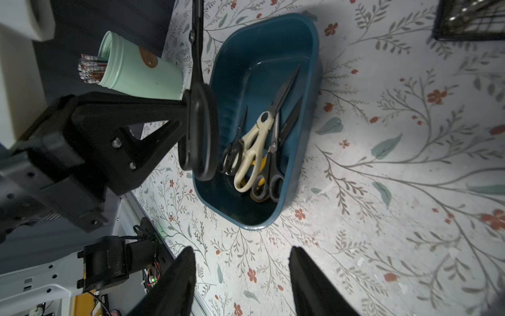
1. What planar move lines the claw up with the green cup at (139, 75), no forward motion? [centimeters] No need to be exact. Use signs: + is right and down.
-23, -6
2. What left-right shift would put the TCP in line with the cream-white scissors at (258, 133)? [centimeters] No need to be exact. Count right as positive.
2
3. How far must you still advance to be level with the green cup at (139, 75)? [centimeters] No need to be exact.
35
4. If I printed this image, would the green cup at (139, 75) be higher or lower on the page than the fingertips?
higher
